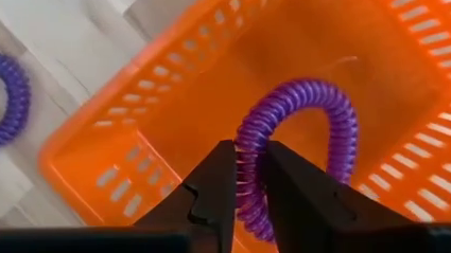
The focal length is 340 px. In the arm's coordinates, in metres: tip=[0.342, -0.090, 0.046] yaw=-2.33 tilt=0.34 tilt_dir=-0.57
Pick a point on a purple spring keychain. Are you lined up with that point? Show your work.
Purple spring keychain: at (295, 130)
Spot straight below the gripper: (254, 152)
Gap right in the picture ≈ 0.021 m
Gap up in the picture ≈ 0.000 m
Picture right, in the arm's axes = (cos(yaw), sin(yaw)) = (cos(-2.33), sin(-2.33)) = (-0.688, -0.725)
Picture up, in the arm's axes = (-sin(yaw), cos(yaw)) = (0.725, -0.688)
Move = gap right × picture right + gap up × picture up = 0.021 × (-0.688, -0.725) + 0.000 × (0.725, -0.688) = (-0.014, -0.015) m
Target = tip + move = (0.342, -0.090) + (-0.014, -0.015) = (0.328, -0.105) m
Length of the move = √((-0.014)² + (-0.015)²) = 0.021 m
Lined up (within 0.02 m)? 0.021 ≥ 0.02, so no
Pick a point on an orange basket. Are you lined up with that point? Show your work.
Orange basket: at (375, 21)
Spot straight below the gripper: (254, 152)
Gap right in the picture ≈ 0.057 m
Gap up in the picture ≈ 0.052 m
Picture right, in the arm's axes = (cos(yaw), sin(yaw)) = (cos(-2.33), sin(-2.33)) = (-0.688, -0.725)
Picture up, in the arm's axes = (-sin(yaw), cos(yaw)) = (0.725, -0.688)
Move = gap right × picture right + gap up × picture up = 0.057 × (-0.688, -0.725) + 0.052 × (0.725, -0.688) = (-0.002, -0.077) m
Target = tip + move = (0.342, -0.090) + (-0.002, -0.077) = (0.340, -0.167) m
Length of the move = √((-0.002)² + (-0.077)²) = 0.077 m
Lined up (within 0.02 m)? 0.077 ≥ 0.02, so no
